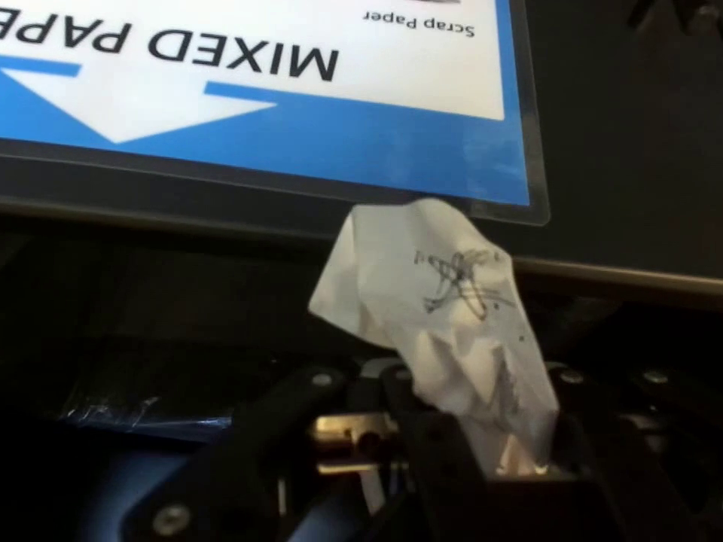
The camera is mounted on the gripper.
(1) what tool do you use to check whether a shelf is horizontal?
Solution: A spirit level
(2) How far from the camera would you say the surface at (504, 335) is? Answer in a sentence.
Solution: The estimated depth of the surface at (504, 335) from the camera is 12.7 cm.
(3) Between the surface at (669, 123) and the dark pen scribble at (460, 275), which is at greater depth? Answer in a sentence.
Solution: Between the surface at (669, 123) and the dark pen scribble at (460, 275), the one lying at greater depth is the surface at (669, 123).
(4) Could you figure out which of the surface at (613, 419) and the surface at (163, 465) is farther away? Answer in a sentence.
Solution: Ranking the surface at (613, 419) and the surface at (163, 465) by depth, the farther comes out as the surface at (163, 465).
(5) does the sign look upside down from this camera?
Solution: Yes, its lettering is upside down in this view.
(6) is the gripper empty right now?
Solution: No, it's holding a crumpled piece of white paper.
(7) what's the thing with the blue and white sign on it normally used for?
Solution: It's normally used for collecting mixed paper for recycling.
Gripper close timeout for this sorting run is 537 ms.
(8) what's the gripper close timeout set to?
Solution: 537 ms
